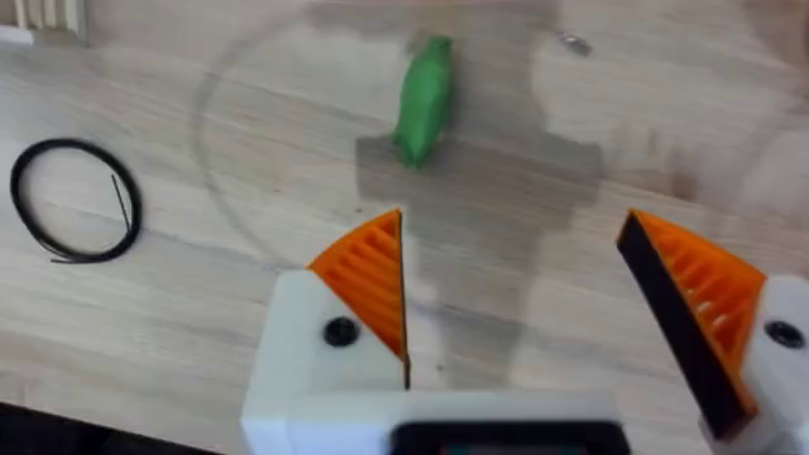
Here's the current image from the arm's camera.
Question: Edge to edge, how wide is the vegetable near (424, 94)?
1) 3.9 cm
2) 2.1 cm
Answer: 1

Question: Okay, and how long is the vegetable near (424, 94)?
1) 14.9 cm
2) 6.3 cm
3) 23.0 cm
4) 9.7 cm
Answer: 4

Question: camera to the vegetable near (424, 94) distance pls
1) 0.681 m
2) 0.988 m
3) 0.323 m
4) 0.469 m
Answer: 3

